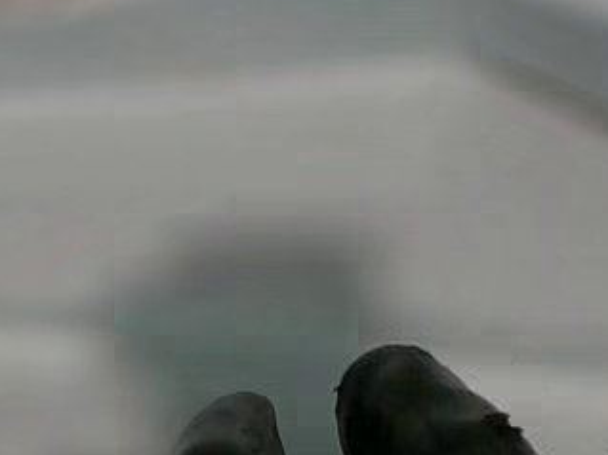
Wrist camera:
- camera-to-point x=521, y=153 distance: 15.2 cm.
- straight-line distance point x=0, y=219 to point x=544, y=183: 12.8 cm.
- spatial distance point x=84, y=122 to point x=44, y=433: 7.6 cm.
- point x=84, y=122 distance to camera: 19.2 cm.
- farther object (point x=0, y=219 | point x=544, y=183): Point x=0, y=219.
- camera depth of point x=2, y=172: 19.6 cm.
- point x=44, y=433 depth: 16.3 cm.
